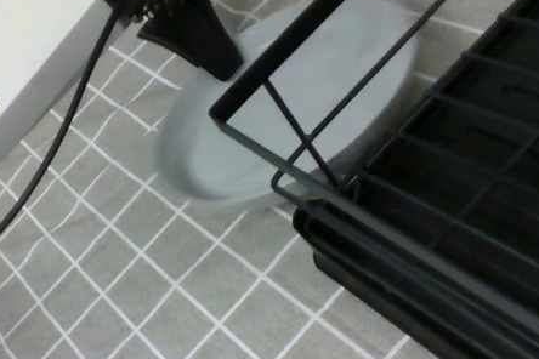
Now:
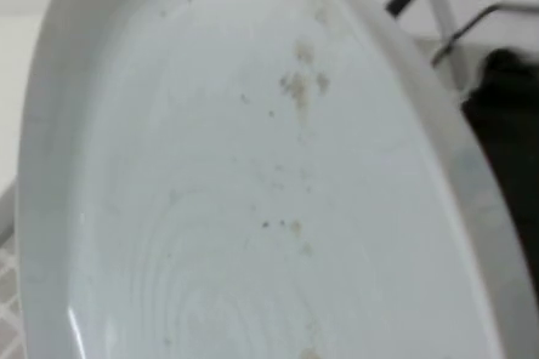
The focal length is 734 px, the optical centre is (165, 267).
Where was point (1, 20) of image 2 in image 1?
out of view
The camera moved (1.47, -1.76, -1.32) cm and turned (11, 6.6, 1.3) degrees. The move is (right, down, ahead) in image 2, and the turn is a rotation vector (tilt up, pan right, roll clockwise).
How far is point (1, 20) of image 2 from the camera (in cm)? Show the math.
In image 1: out of view, so can't triangulate
Depth ≈ 96.7 cm
